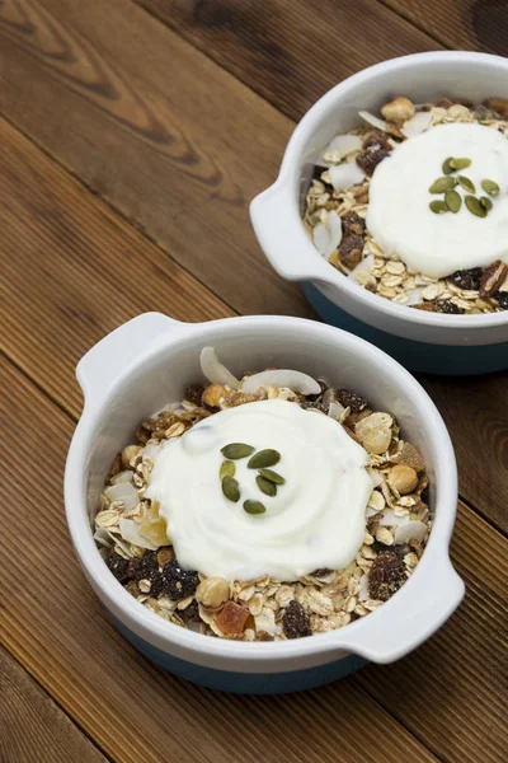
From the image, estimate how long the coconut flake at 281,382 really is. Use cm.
Estimated 2.8 cm.

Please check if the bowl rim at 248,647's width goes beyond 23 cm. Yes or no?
no

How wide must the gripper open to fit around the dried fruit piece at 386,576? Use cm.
roughly 1.3 cm

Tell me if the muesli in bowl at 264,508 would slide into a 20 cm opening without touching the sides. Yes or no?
yes

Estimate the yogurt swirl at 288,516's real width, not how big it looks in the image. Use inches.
Looks like 3.2 in.

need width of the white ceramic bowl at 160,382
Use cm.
Looks like 14.0 cm.

